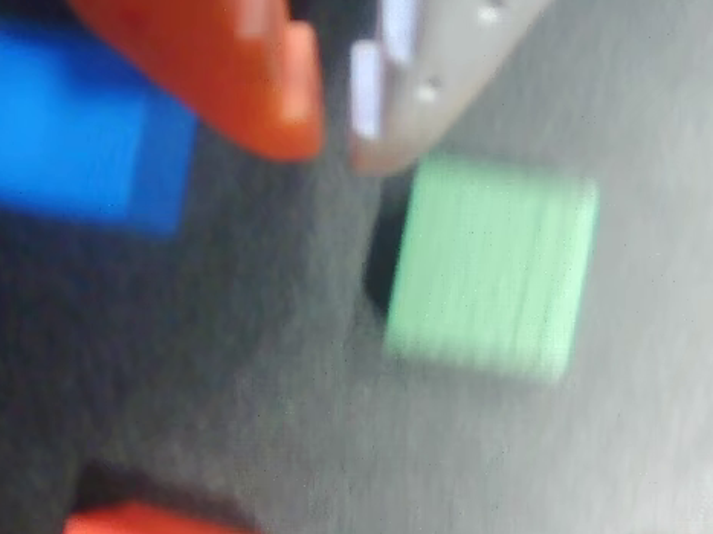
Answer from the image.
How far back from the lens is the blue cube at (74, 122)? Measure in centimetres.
17.4
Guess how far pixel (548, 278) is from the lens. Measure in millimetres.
162
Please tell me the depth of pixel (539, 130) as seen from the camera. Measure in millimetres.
195
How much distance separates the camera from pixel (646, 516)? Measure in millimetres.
185
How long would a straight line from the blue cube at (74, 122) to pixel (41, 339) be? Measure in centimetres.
5.2
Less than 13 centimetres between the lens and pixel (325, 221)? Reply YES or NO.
NO
